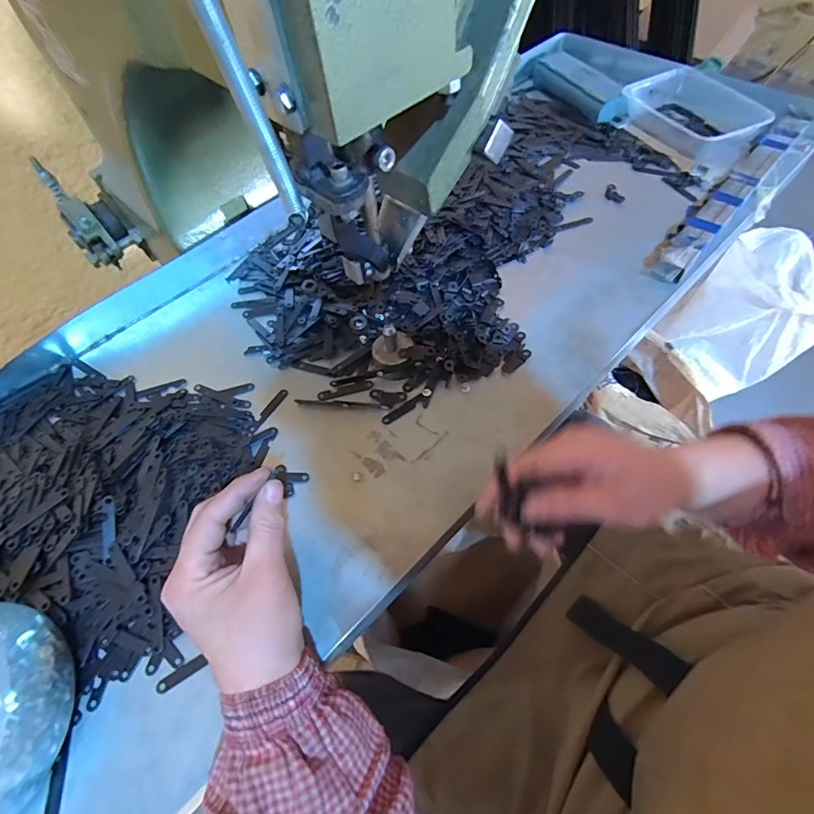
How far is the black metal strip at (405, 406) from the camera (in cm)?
39.9
